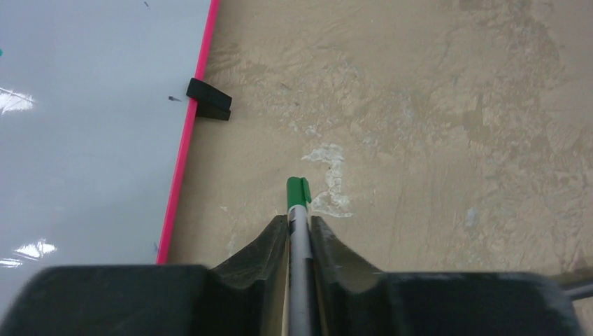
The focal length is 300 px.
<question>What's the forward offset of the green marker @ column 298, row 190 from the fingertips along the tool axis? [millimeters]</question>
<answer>That'd be 29mm.</answer>
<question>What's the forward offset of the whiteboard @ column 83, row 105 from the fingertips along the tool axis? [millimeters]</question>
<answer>That'd be 61mm.</answer>
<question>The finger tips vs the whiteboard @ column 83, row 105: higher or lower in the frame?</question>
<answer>The finger tips are lower in the frame.</answer>
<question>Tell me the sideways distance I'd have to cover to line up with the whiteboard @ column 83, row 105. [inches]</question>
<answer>Roughly 4.8in left for the whiteboard @ column 83, row 105.</answer>
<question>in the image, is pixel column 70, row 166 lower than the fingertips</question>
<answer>No.</answer>
